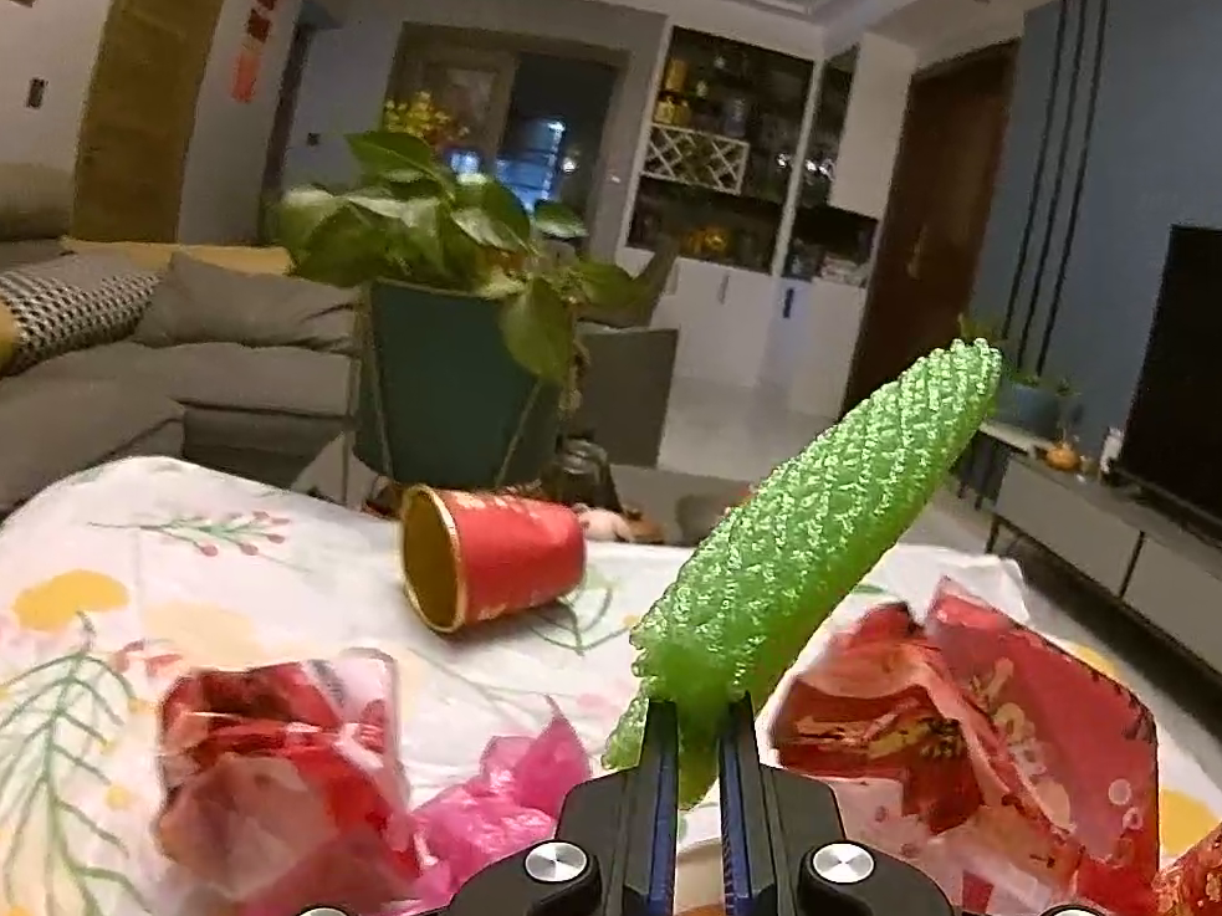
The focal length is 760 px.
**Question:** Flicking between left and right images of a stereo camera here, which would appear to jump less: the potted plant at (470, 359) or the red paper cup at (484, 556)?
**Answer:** The potted plant.

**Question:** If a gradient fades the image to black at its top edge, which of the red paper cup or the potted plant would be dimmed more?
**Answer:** The potted plant.

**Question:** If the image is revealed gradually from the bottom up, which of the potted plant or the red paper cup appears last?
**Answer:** The potted plant.

